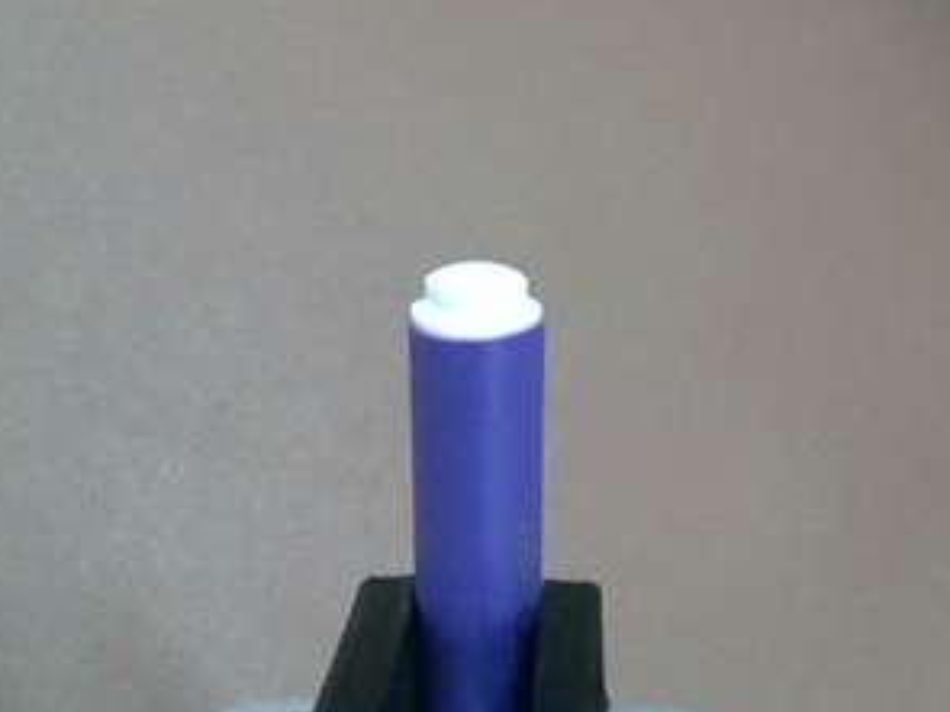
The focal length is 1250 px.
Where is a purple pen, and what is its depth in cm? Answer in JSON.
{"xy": [478, 468], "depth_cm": 14.0}
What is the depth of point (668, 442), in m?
0.314
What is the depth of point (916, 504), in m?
0.325
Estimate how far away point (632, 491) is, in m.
0.305
